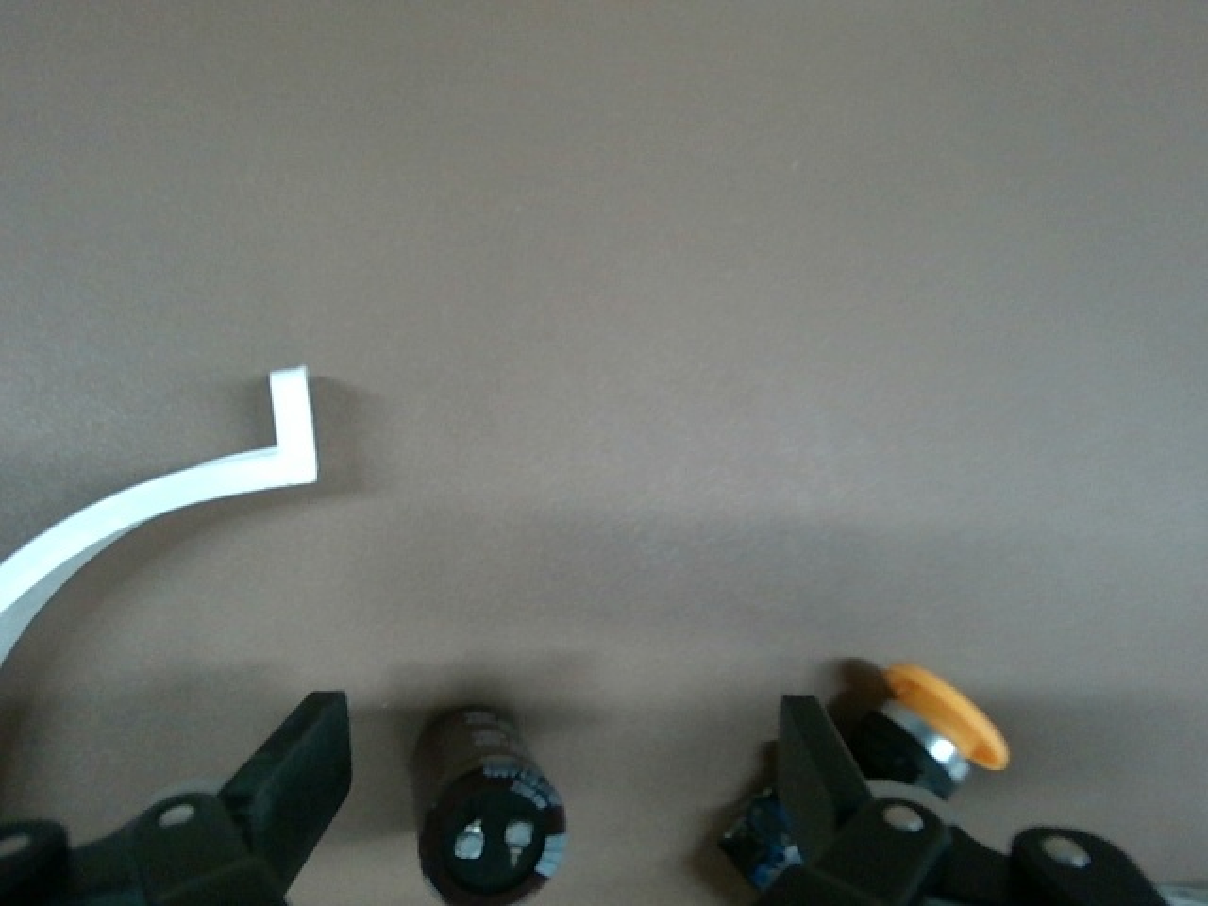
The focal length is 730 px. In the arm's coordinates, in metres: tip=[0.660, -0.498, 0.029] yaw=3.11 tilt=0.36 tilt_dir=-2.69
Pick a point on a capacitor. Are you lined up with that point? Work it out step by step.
Capacitor: pixel (493, 827)
Where the gripper would land: (536, 707)
Error right in the image ≈ -0.019 m
Error up in the image ≈ -0.011 m
Image right, in the arm's axes = (cos(yaw), sin(yaw)) = (cos(3.11), sin(3.11)) = (-1.000, 0.032)
Image up, in the arm's axes = (-sin(yaw), cos(yaw)) = (-0.032, -1.000)
Move = error right × image right + error up × image up = -0.019 × (-1.000, 0.032) + (-0.011) × (-0.032, -1.000) = (0.019, 0.010) m
Goal = tip + move = (0.660, -0.498) + (0.019, 0.010) = (0.679, -0.488) m
Length of the move = √(0.019² + 0.010²) = 0.021 m
Lined up (within 0.02 m)? 0.021 ≥ 0.02, so no
